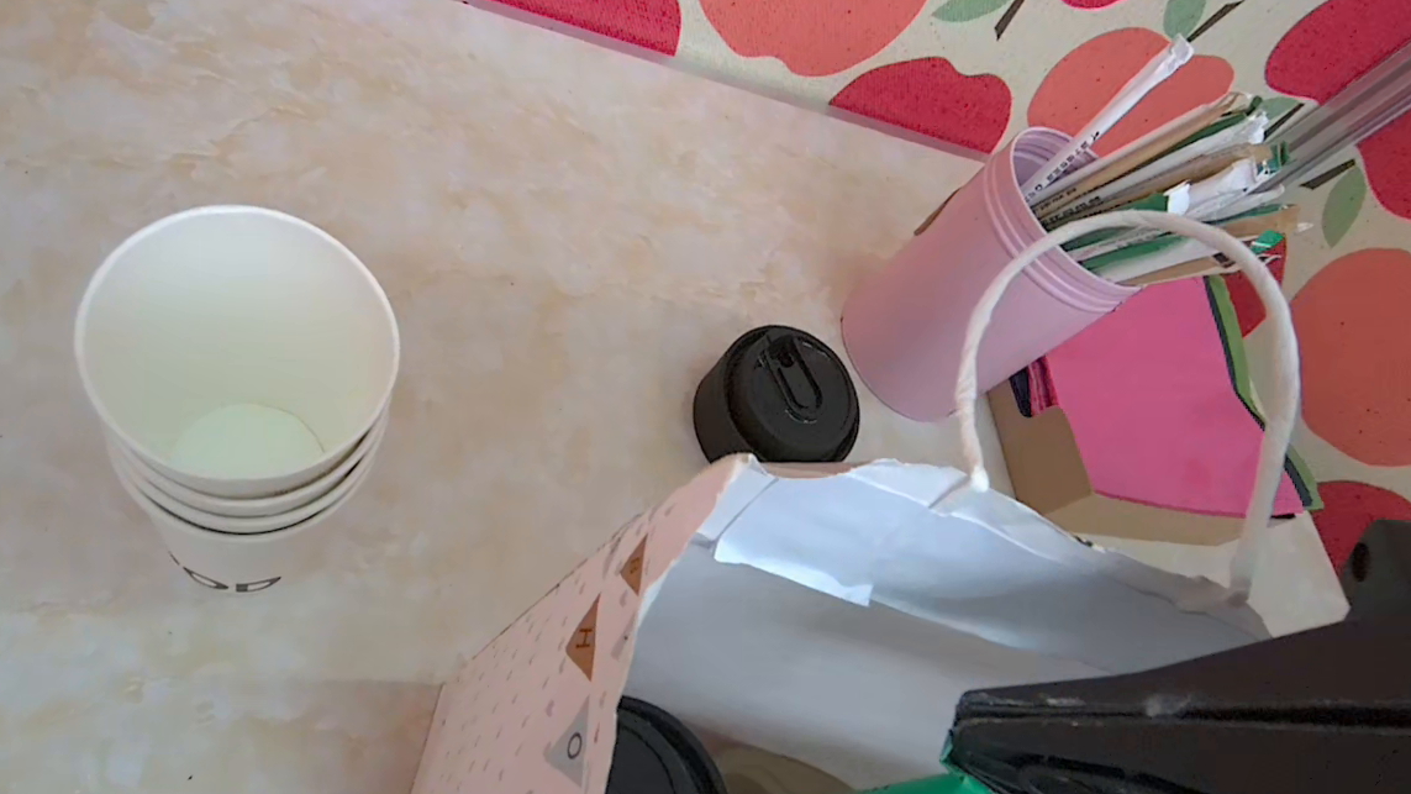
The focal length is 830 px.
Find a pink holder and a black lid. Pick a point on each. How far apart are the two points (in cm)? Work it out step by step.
Pink holder: at (907, 313), depth ≈ 50.8 cm
Black lid: at (775, 405), depth ≈ 44.9 cm
Difference across the image ≈ 10.7 cm
Depth difference = 50.8 - 44.9 = 5.9 cm
Distance = √(difference across the image² + depth difference²) = √(10.7² + 5.9²) = 12.2 cm
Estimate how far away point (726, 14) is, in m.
0.637
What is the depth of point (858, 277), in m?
0.603
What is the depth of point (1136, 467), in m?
0.556
